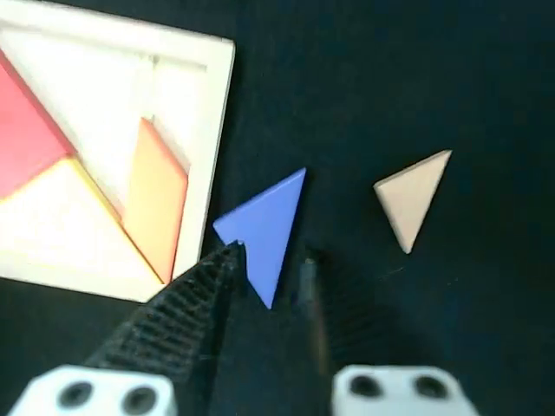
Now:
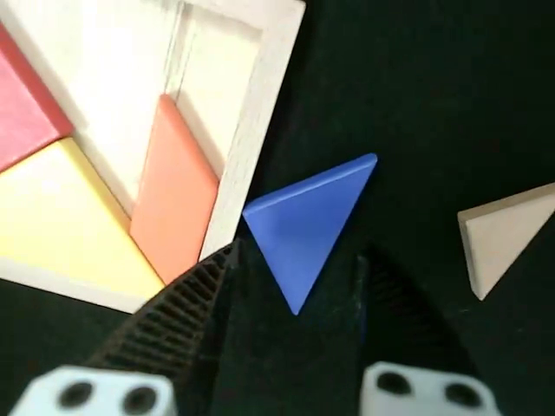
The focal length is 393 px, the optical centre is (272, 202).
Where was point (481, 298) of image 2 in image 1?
[408, 251]
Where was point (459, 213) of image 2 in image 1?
[374, 185]
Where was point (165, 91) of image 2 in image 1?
[144, 115]
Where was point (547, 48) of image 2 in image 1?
[409, 58]
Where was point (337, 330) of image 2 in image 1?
[299, 299]
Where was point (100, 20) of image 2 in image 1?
[95, 72]
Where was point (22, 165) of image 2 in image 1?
[38, 181]
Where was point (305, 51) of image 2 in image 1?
[240, 78]
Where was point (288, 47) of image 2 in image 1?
[226, 74]
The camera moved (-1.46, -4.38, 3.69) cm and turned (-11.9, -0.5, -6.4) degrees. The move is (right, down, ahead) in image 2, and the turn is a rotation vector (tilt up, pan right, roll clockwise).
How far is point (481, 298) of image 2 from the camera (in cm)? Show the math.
In image 1: (408, 251)
Lens distortion: small
With the camera's turn undone = (408, 251) rotated by (11.9, 0.5, 6.4) degrees = (409, 184)
Shift in y = 184 − 298 = -114 px
Pixels from centre = 184 − 202 = -18 px
Depth = (focal length × move down − pixels from centre × move ahead) ÷ shift = (393 × (-4.38) − (-18) × 3.69) ÷ (-114) = (-1721.34 − (-66.42)) ÷ (-114) = -1654.92 ÷ (-114) = 14.5 cm
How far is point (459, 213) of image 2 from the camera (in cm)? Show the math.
In image 1: (374, 185)
Lens distortion: small
With the camera's turn undone = (374, 185) rotated by (11.9, 0.5, 6.4) degrees = (387, 114)
Shift in y = 114 − 213 = -99 px
Pixels from centre = 114 − 202 = -88 px
Depth = (focal length × move down − pixels from centre × move ahead) ÷ shift = (393 × (-4.38) − (-88) × 3.69) ÷ (-99) = (-1721.34 − (-324.72)) ÷ (-99) = -1396.62 ÷ (-99) = 14.1 cm
